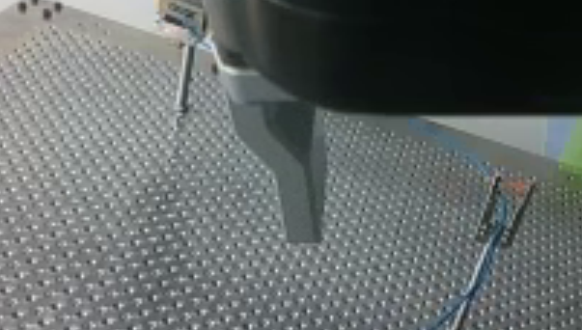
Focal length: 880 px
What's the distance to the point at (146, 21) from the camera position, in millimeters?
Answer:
I'd estimate 1646 millimeters.
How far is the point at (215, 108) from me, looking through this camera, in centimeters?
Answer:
Maybe 101.1 centimeters.
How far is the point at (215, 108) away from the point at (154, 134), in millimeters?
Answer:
The distance is about 95 millimeters.
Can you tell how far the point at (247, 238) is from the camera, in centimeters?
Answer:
About 82.1 centimeters from the camera.
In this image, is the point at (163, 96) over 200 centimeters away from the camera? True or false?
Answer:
False.
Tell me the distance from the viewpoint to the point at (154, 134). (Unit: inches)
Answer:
That's 37.1 inches.
